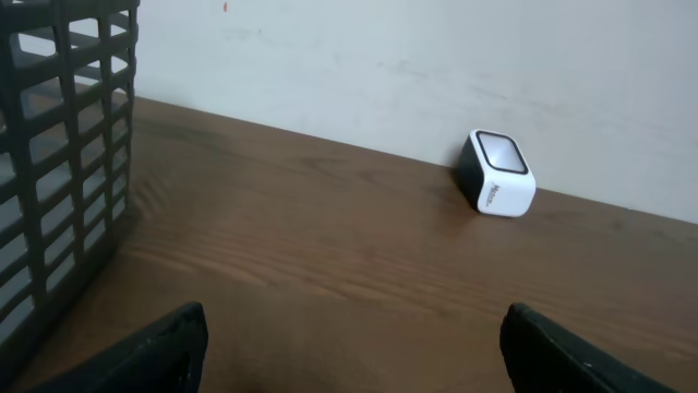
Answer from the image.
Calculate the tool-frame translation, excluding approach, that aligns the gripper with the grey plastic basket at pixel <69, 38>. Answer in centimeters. It's 13.5cm left and 6.7cm up.
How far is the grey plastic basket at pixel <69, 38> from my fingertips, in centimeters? I estimate 18.8cm.
